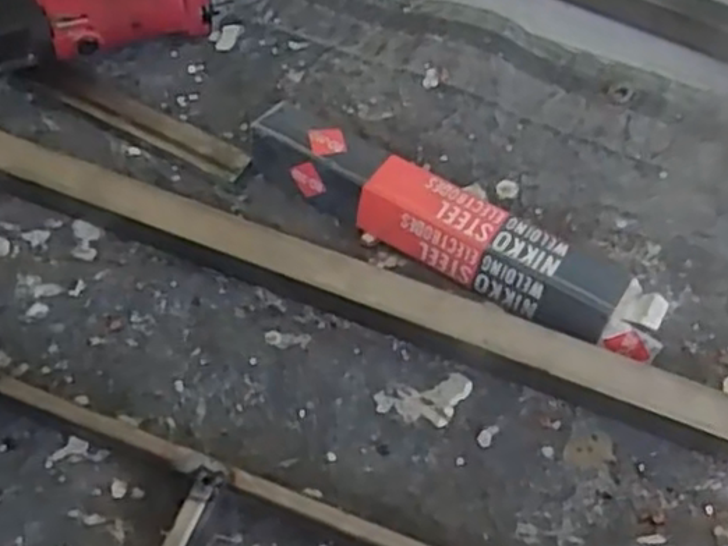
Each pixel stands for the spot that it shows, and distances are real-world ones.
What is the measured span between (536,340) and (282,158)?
0.242 meters

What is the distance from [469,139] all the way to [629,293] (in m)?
0.202

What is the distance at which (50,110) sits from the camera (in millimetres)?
749

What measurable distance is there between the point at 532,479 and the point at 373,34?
1.415 ft

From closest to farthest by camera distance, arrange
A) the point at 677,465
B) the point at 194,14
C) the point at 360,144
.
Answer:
the point at 677,465 → the point at 360,144 → the point at 194,14

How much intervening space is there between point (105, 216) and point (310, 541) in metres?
0.302

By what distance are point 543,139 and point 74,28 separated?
0.390 meters

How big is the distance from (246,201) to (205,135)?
0.234 feet

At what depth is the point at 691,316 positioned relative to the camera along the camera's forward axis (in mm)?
643

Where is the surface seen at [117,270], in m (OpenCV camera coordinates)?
(-0.181, -0.001, 0.662)

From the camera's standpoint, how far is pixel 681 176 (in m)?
0.712

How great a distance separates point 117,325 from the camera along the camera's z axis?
642 millimetres

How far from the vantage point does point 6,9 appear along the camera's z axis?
0.726 meters

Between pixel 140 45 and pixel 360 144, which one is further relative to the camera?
pixel 140 45

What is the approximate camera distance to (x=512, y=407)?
605 millimetres

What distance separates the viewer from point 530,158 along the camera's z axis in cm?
72.4

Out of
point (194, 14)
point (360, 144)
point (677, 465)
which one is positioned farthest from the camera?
point (194, 14)

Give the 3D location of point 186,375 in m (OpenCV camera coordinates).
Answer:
(-0.122, 0.071, 0.614)

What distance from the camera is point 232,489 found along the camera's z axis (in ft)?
1.806

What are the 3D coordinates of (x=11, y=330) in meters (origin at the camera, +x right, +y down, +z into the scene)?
(-0.250, 0.042, 0.645)

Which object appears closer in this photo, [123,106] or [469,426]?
[469,426]

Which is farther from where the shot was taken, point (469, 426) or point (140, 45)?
point (140, 45)

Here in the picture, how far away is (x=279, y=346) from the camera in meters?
0.628
